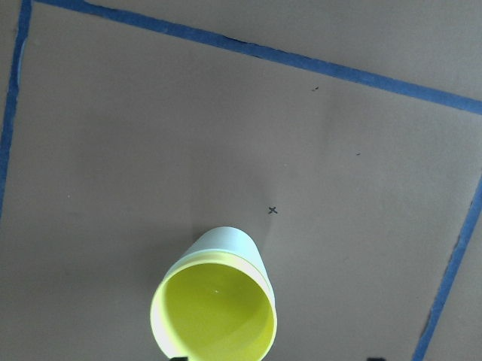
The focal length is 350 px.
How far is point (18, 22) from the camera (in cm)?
29.9
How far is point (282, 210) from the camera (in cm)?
31.8
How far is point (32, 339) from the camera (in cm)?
33.9
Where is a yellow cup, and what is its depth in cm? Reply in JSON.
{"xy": [213, 311], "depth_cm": 26.2}
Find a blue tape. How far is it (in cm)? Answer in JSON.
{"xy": [431, 329], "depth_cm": 32.8}
